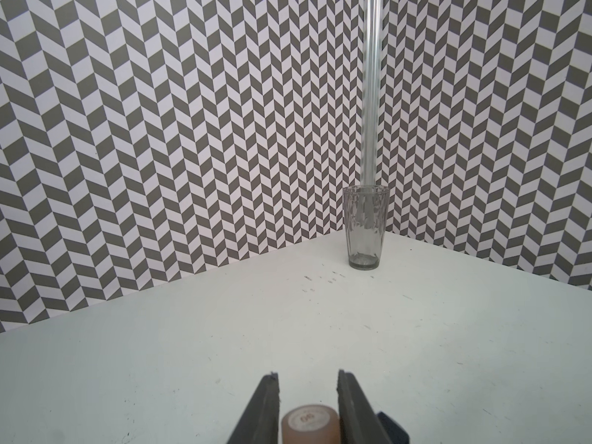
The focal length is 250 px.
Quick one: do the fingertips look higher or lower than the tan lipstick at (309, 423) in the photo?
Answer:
Higher
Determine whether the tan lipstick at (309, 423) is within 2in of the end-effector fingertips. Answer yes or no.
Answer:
Yes
